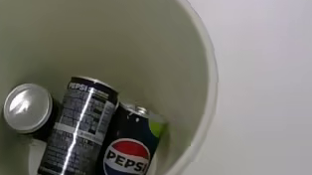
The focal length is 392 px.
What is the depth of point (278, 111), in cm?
48.3
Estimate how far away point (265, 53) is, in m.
0.520
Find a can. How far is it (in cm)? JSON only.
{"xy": [31, 108], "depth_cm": 38.0}
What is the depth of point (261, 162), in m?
0.456
